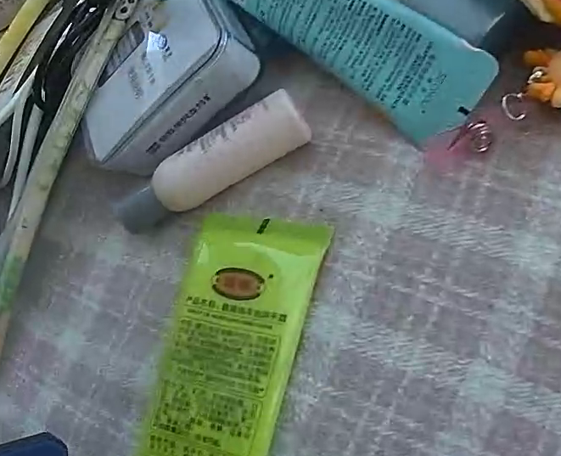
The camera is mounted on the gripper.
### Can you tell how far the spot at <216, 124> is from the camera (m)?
Approximately 0.192 meters.

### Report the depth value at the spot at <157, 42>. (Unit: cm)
Approximately 17.8 centimeters.

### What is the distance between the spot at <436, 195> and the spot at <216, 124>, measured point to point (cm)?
Approximately 8.5 centimeters.

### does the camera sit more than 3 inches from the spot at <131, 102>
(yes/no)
Yes.

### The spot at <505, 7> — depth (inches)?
Approximately 5.6 inches.

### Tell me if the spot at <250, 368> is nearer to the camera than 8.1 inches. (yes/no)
Yes.

